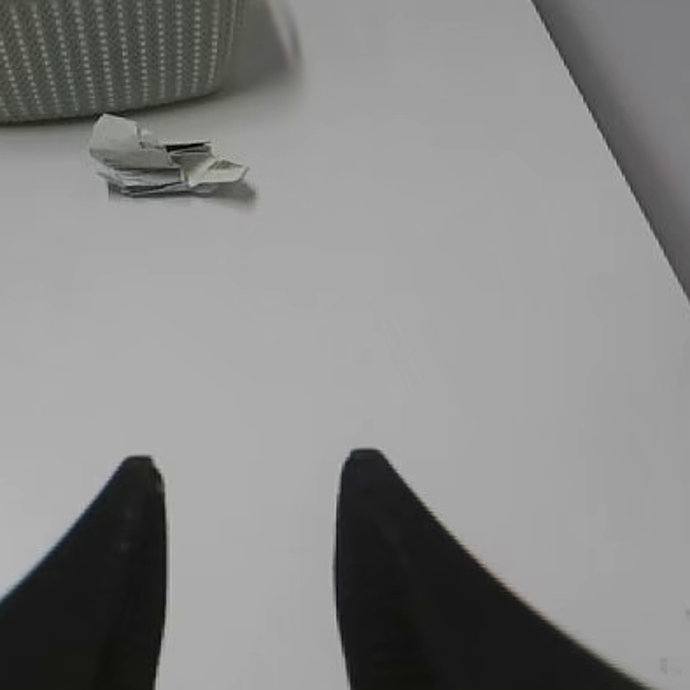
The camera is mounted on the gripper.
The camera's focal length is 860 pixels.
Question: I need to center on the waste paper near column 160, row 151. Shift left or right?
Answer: left

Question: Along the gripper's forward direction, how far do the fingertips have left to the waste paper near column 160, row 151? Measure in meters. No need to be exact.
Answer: 0.38 m

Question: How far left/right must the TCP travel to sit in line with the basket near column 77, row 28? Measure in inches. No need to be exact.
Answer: left by 4 in

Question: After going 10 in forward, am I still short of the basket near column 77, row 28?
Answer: yes

